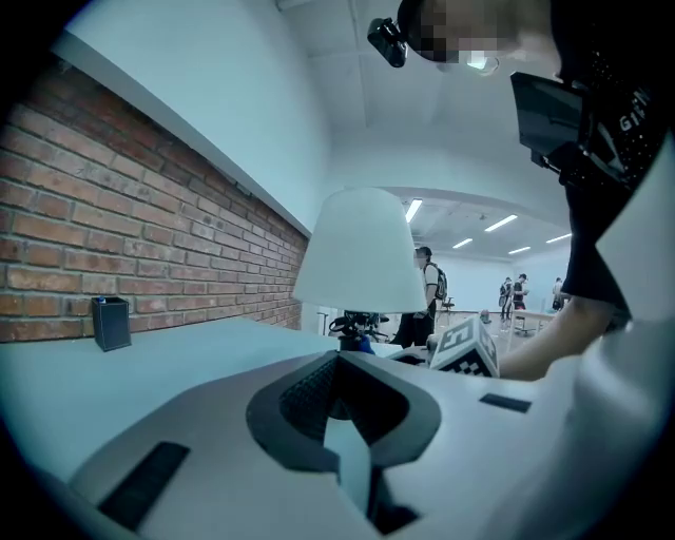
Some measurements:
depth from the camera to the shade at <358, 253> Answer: 0.2 m.
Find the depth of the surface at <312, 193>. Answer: 1.4 m.
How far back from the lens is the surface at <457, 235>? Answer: 4.8 m.
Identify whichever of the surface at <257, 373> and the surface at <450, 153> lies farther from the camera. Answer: The surface at <450, 153>.
